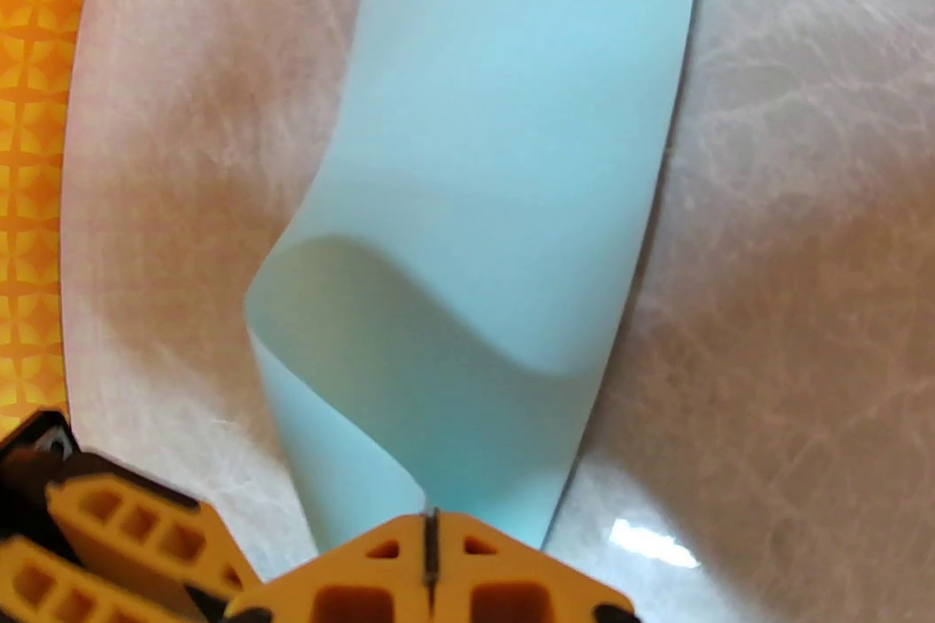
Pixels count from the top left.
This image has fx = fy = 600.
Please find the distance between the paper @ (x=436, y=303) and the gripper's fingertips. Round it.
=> Roughly 2 in.
